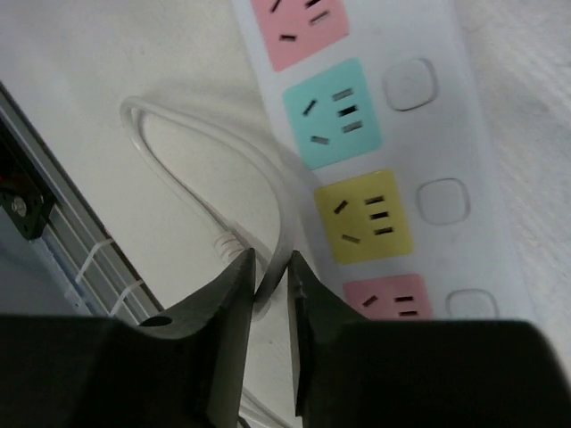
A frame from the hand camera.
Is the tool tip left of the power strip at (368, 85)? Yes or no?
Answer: yes
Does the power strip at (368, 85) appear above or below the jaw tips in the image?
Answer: above
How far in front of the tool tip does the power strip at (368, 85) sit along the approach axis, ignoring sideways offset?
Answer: 3.6 centimetres
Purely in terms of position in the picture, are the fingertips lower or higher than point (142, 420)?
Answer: higher
